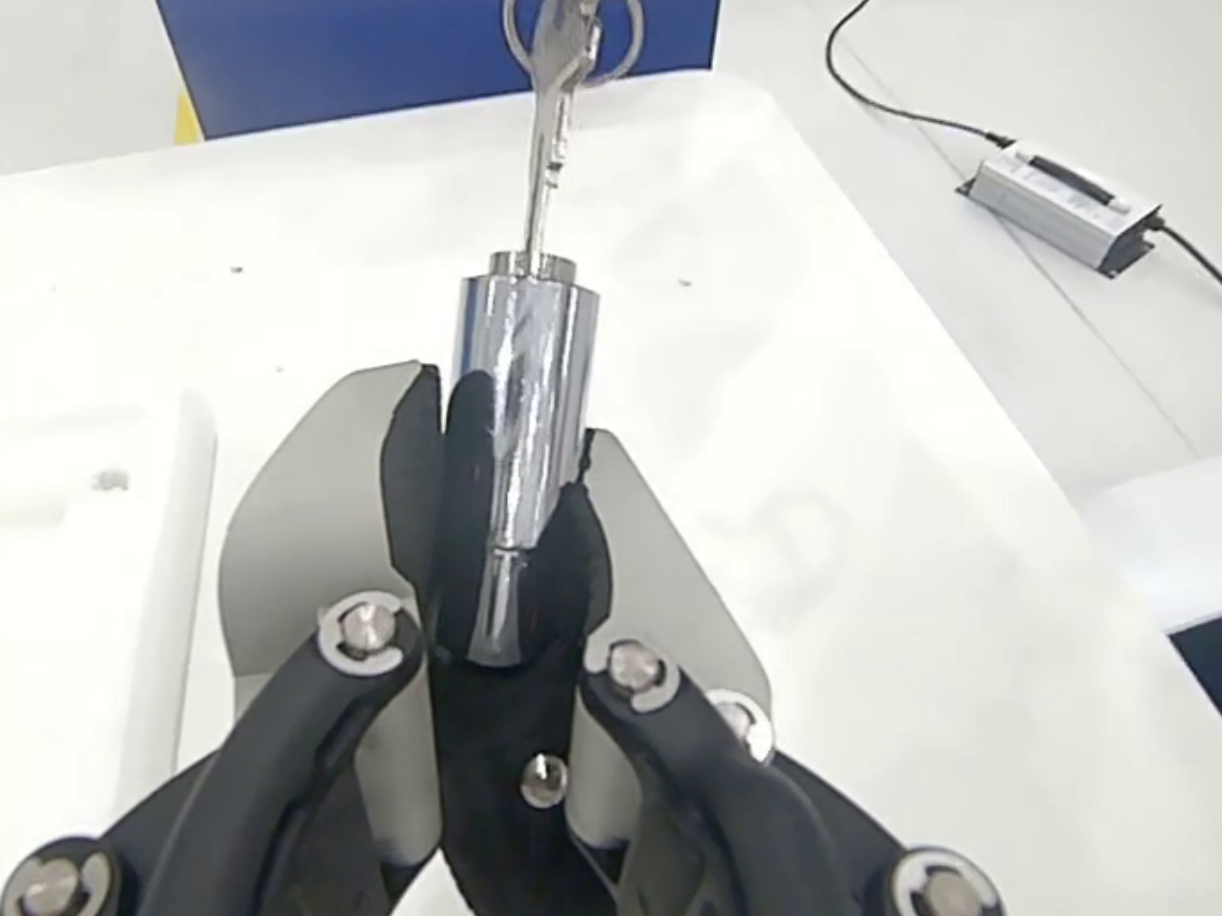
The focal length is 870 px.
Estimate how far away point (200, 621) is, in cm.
35.9
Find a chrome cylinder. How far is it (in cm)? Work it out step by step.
Location: (524, 324)
Endpoints: (492, 664), (533, 263)
Span in pixels = sqrt((533 - 492)^2 + (664 - 263)^2) = 403 px
Physical span: about 5.2 cm
Depth = focal length * physical span / span in pixels = 870 * 5.2 / 403 = 11.2 cm
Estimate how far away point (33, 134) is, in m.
1.711
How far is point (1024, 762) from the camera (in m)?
0.302
